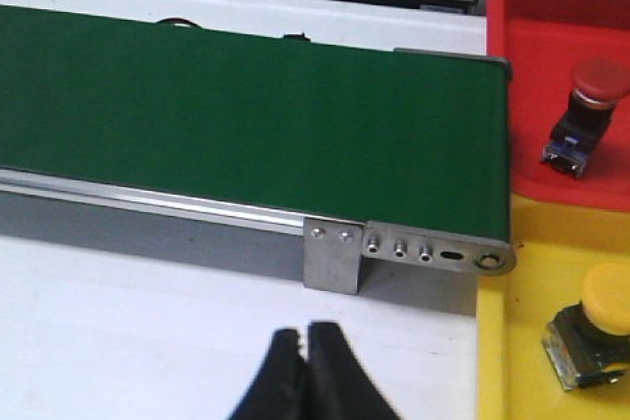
If the red button at pixel (601, 79) were pushed directly toward the centre of the photo, which way would it move in the image, left or right?
Answer: left
Looking at this photo directly, which side of the picture is the red button at pixel (601, 79) on, right or left?
Answer: right
